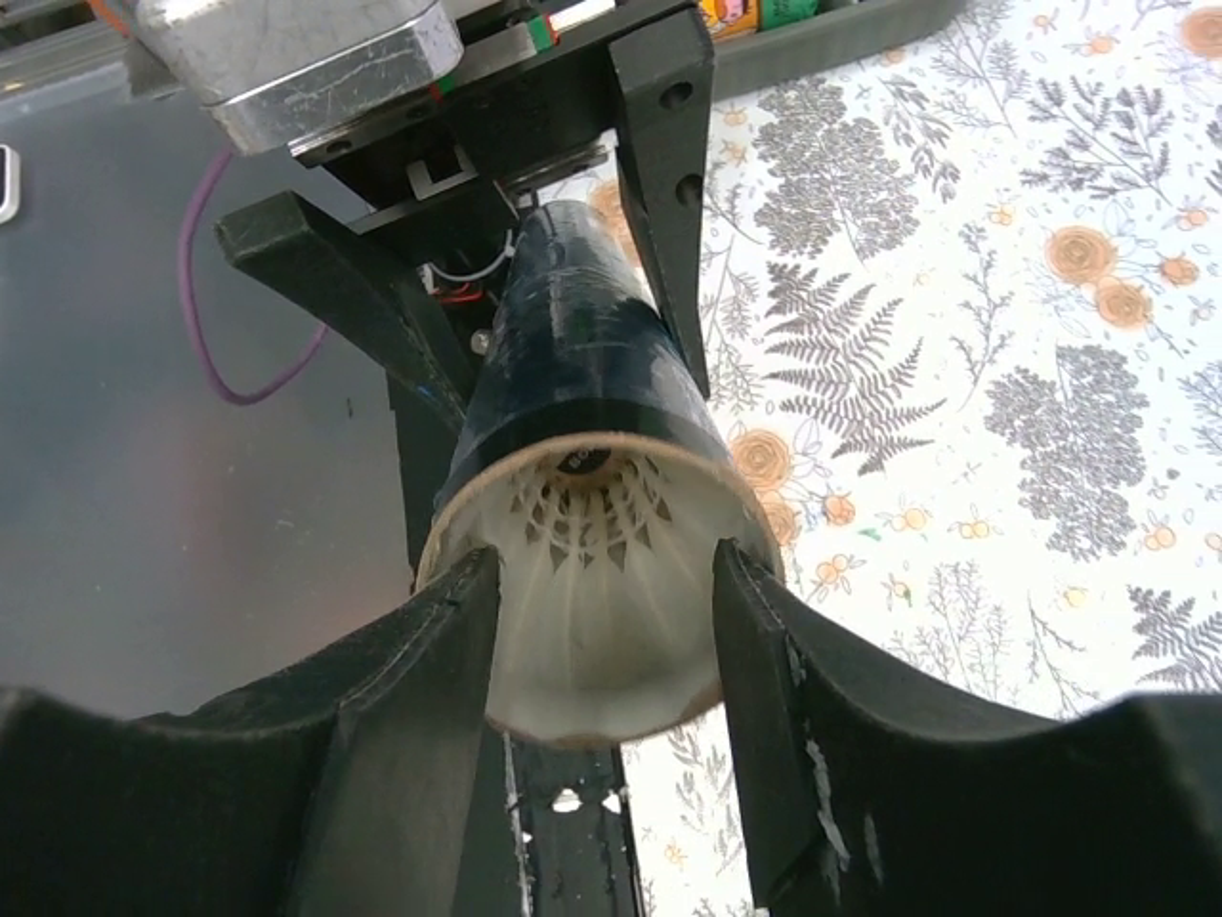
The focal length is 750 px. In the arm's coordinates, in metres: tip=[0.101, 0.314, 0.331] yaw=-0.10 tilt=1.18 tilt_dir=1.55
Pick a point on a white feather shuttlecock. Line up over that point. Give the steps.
White feather shuttlecock: at (604, 524)
Going straight down, the gripper lands at: (621, 576)
Offset right in the picture ≈ -0.005 m
Offset up in the picture ≈ 0.014 m
Picture right, in the arm's axes = (cos(yaw), sin(yaw)) = (cos(-0.10), sin(-0.10)) = (0.995, -0.100)
Picture up, in the arm's axes = (-sin(yaw), cos(yaw)) = (0.100, 0.995)
Move = offset right × picture right + offset up × picture up = -0.005 × (0.995, -0.100) + 0.014 × (0.100, 0.995) = (-0.004, 0.014) m
Target = tip + move = (0.101, 0.314) + (-0.004, 0.014) = (0.097, 0.328) m
Length of the move = √((-0.004)² + 0.014²) = 0.015 m
Lined up to begin with (within 0.02 m)? 0.015 < 0.02, so yes
